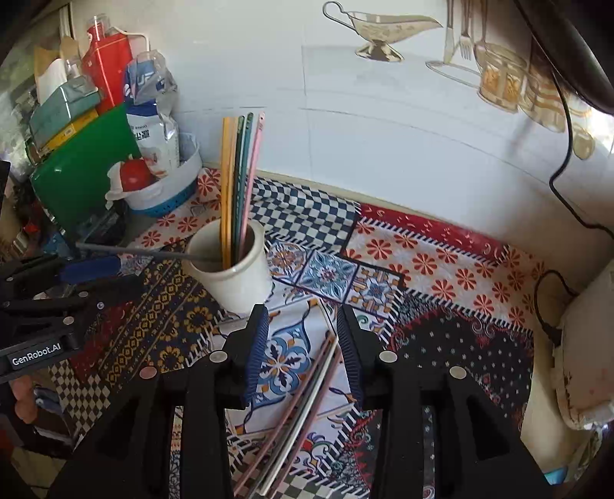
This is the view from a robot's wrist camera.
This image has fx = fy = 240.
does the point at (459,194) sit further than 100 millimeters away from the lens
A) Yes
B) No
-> A) Yes
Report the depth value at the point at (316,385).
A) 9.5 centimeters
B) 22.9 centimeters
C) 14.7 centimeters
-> B) 22.9 centimeters
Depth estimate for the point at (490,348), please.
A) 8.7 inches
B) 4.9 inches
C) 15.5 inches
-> A) 8.7 inches
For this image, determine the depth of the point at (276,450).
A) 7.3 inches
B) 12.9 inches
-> A) 7.3 inches
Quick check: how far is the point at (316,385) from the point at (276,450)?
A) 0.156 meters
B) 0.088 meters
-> B) 0.088 meters
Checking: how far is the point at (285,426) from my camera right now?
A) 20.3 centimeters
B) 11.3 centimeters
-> A) 20.3 centimeters
